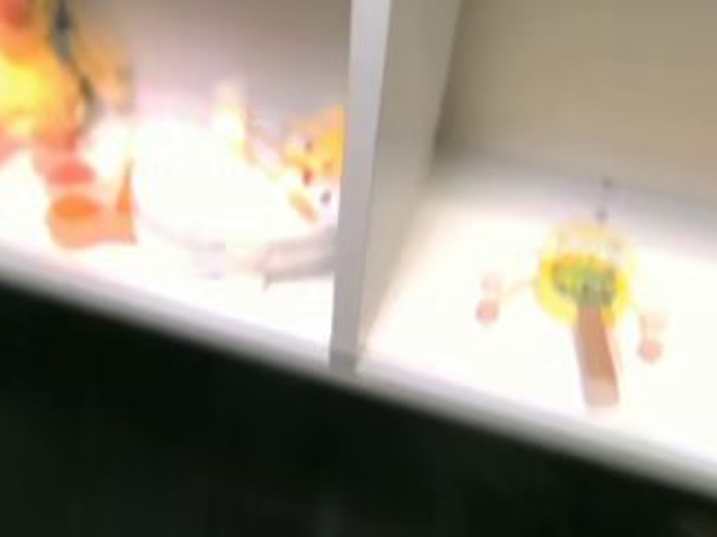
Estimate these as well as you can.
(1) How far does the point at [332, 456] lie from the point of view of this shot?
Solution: ~0.387 meters
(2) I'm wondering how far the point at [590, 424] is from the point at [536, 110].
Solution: ~0.182 meters
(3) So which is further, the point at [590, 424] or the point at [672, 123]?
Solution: the point at [672, 123]
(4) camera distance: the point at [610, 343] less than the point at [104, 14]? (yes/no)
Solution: yes
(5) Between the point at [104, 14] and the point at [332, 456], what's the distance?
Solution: ~0.284 meters
